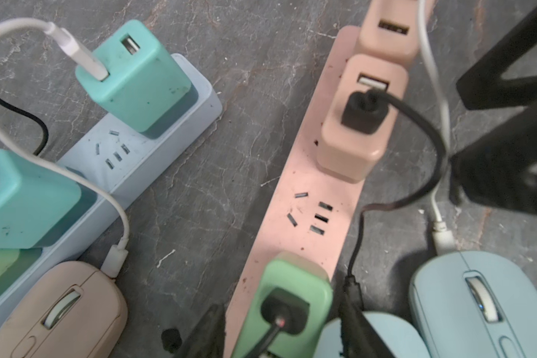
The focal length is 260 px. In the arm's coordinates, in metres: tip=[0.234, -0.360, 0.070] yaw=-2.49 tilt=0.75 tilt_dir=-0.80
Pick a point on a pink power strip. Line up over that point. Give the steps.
Pink power strip: pixel (309, 185)
Going straight down, the gripper lands at: (282, 314)
Error right in the picture ≈ 0.012 m
Error up in the picture ≈ 0.054 m
Picture right, in the arm's axes = (cos(yaw), sin(yaw)) = (cos(-2.49), sin(-2.49)) = (-0.795, -0.606)
Picture up, in the arm's axes = (-sin(yaw), cos(yaw)) = (0.606, -0.795)
Move = error right × picture right + error up × picture up = 0.012 × (-0.795, -0.606) + 0.054 × (0.606, -0.795) = (0.023, -0.050) m
New position = tip + move = (0.234, -0.360) + (0.023, -0.050) = (0.257, -0.410) m
Length of the move = √(0.023² + (-0.050)²) = 0.055 m
Lined up to begin with (within 0.02 m)? 0.055 ≥ 0.02, so no
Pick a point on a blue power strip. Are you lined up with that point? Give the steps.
Blue power strip: pixel (155, 145)
Going straight down, the gripper lands at: (282, 314)
Error right in the picture ≈ -0.083 m
Error up in the picture ≈ 0.079 m
Picture right, in the arm's axes = (cos(yaw), sin(yaw)) = (cos(-2.49), sin(-2.49)) = (-0.795, -0.606)
Picture up, in the arm's axes = (-sin(yaw), cos(yaw)) = (0.606, -0.795)
Move = error right × picture right + error up × picture up = -0.083 × (-0.795, -0.606) + 0.079 × (0.606, -0.795) = (0.114, -0.013) m
New position = tip + move = (0.234, -0.360) + (0.114, -0.013) = (0.348, -0.373) m
Length of the move = √(0.114² + (-0.013)²) = 0.115 m
Lined up (within 0.02 m)? 0.115 ≥ 0.02, so no
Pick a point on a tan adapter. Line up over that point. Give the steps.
Tan adapter: pixel (389, 26)
Going straight down, the gripper lands at: (282, 314)
Error right in the picture ≈ 0.048 m
Error up in the picture ≈ 0.108 m
Picture right, in the arm's axes = (cos(yaw), sin(yaw)) = (cos(-2.49), sin(-2.49)) = (-0.795, -0.606)
Picture up, in the arm's axes = (-sin(yaw), cos(yaw)) = (0.606, -0.795)
Move = error right × picture right + error up × picture up = 0.048 × (-0.795, -0.606) + 0.108 × (0.606, -0.795) = (0.027, -0.115) m
New position = tip + move = (0.234, -0.360) + (0.027, -0.115) = (0.261, -0.475) m
Length of the move = √(0.027² + (-0.115)²) = 0.118 m
Lined up to begin with (within 0.02 m)? 0.118 ≥ 0.02, so no
